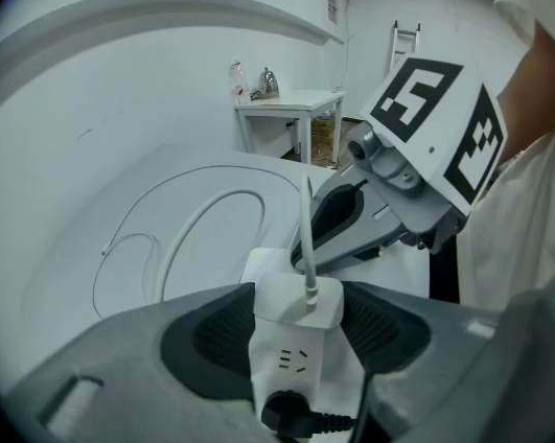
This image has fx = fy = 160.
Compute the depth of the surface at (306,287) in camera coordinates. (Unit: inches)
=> Somewhere near 3.3 inches.
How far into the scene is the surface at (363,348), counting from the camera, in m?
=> Estimated at 0.065 metres.
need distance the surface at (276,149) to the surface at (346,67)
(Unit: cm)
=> Around 229.0 centimetres.
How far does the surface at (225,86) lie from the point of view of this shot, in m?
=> Its depth is about 0.844 metres.
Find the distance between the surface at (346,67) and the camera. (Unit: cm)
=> The surface at (346,67) sits about 186.7 centimetres away.
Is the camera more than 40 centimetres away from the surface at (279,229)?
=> No.
